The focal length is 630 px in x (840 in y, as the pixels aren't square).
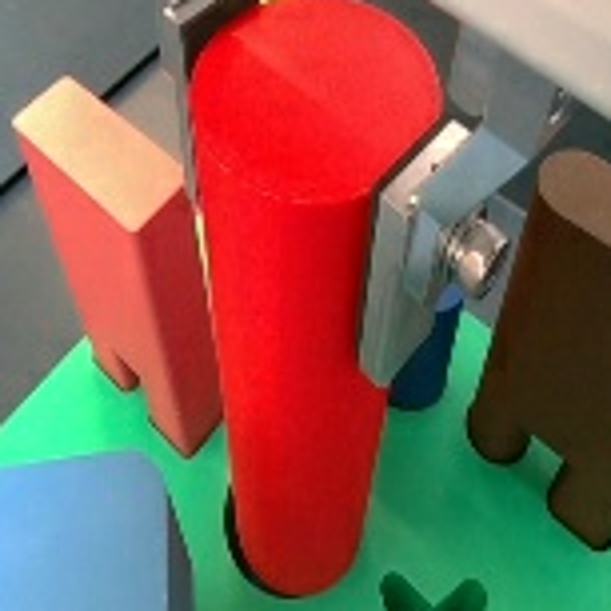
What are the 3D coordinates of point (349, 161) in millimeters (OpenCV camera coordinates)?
(8, -20, 118)

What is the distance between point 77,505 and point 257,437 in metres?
0.050

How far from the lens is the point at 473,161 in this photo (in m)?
0.106

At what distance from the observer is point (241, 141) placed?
0.119 meters

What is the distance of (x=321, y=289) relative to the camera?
0.127 meters

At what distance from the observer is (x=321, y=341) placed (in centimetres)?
13.8

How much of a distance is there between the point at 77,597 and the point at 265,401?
0.181ft

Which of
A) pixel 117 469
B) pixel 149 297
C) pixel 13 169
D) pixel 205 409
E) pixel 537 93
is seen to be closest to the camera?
pixel 537 93

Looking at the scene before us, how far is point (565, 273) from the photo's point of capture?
188mm

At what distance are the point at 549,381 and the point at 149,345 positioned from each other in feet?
0.449

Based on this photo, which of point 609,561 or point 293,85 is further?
point 609,561

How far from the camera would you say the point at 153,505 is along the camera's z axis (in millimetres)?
137

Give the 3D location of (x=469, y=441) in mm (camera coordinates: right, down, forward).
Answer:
(68, 43, 259)

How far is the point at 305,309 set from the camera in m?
0.130

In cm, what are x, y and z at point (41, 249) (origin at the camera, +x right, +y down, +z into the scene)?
(-16.4, -2.6, 38.3)

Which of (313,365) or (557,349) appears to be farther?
(557,349)

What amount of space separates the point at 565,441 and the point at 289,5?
0.150 metres

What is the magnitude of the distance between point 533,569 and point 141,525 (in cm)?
16.1

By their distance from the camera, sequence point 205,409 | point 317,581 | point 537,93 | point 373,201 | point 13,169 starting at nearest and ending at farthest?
point 537,93, point 373,201, point 317,581, point 205,409, point 13,169

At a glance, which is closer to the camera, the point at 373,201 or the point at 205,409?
the point at 373,201

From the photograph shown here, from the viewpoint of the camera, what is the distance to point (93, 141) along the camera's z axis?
0.198 m

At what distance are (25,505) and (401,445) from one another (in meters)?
0.161

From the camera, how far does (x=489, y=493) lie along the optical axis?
24.8 centimetres
